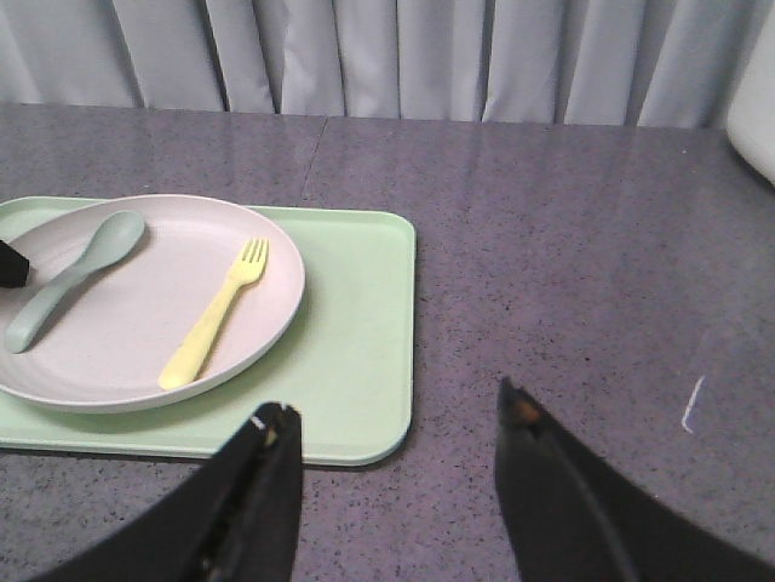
> how far the tray at (x=357, y=352) from gripper fingers
[A] 11.5 inches
[B] 8.1 inches
[A] 11.5 inches
